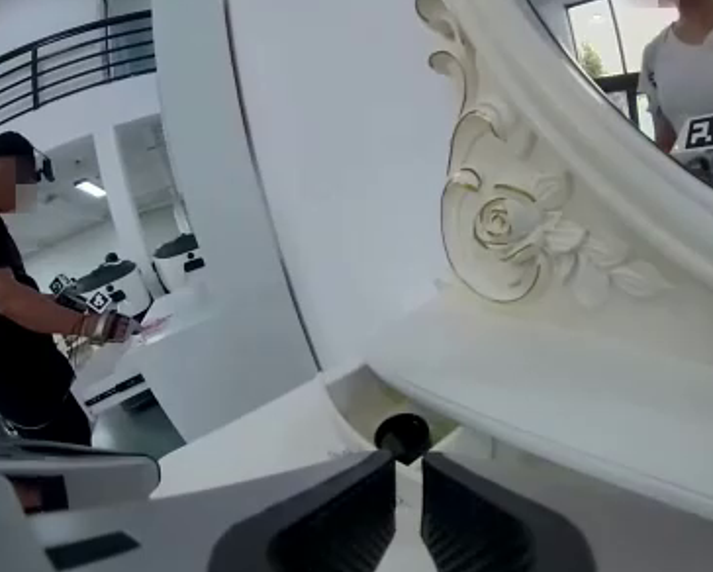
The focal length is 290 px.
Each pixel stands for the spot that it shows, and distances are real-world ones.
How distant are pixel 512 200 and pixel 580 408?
0.530ft

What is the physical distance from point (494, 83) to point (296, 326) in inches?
40.95

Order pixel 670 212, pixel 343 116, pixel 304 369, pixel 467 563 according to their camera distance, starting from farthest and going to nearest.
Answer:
pixel 304 369, pixel 343 116, pixel 670 212, pixel 467 563

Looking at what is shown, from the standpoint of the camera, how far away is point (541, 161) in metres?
0.190

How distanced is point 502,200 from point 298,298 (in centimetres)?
92.6

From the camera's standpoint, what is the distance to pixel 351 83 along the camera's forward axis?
16.15 inches

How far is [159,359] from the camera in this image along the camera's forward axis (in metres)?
0.913

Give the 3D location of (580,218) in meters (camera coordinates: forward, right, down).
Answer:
(0.178, 0.163, -0.053)

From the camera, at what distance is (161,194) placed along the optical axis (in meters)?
2.909

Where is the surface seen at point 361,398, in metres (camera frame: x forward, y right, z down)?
(0.289, 0.003, 0.114)

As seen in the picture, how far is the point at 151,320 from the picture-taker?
1.189 meters

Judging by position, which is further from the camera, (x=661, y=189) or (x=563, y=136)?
(x=563, y=136)

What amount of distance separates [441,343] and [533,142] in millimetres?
189

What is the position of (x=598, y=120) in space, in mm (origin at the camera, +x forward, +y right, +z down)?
(134, 144, -107)

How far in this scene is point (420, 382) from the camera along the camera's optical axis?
0.211 m

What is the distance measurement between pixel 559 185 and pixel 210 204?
99.4cm

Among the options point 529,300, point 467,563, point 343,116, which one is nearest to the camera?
point 467,563

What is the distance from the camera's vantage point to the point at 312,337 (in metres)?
1.114

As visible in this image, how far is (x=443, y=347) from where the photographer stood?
252 mm

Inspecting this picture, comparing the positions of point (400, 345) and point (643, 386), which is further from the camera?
point (400, 345)

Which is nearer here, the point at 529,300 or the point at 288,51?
the point at 529,300

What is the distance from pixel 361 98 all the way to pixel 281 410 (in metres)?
0.451

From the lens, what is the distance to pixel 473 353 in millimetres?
230
